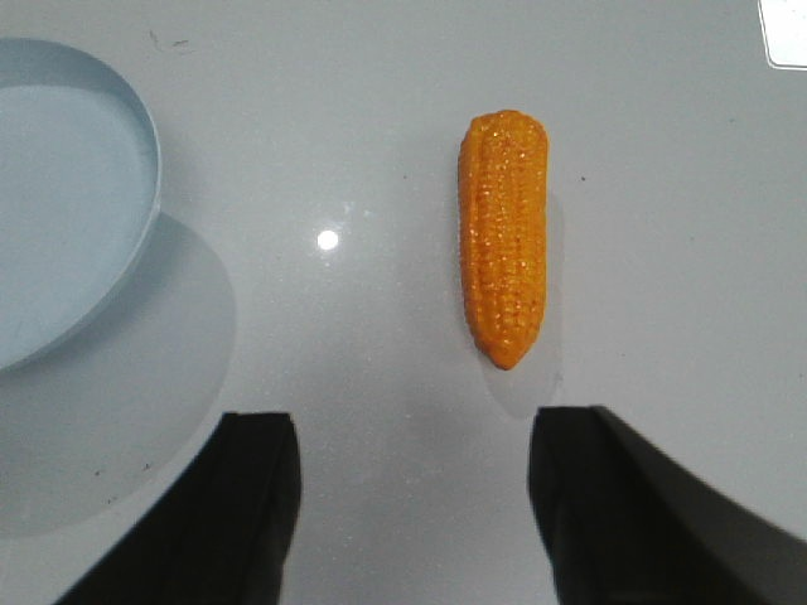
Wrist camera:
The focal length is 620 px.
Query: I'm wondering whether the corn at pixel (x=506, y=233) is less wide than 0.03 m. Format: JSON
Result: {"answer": false}
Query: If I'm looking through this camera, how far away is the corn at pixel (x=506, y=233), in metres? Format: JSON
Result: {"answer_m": 0.286}
